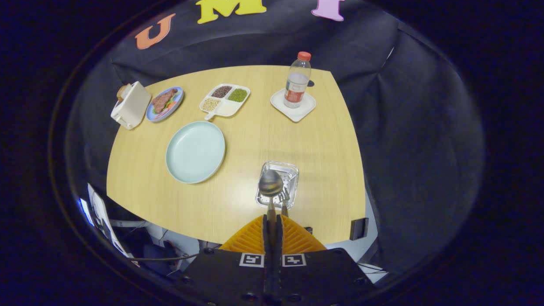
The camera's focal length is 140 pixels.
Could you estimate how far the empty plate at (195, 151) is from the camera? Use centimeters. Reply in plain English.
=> The distance between the lens and the empty plate at (195, 151) is 38.3cm.
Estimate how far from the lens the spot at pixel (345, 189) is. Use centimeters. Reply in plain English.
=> The spot at pixel (345, 189) has a depth from the camera of 35.7cm.
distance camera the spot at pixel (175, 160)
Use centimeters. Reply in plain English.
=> The distance between the lens and the spot at pixel (175, 160) is 36.7cm.
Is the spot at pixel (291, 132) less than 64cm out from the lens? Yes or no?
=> Yes
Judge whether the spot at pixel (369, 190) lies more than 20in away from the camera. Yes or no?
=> Yes
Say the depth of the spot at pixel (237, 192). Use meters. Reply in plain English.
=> The estimated depth of the spot at pixel (237, 192) from the camera is 0.344m.
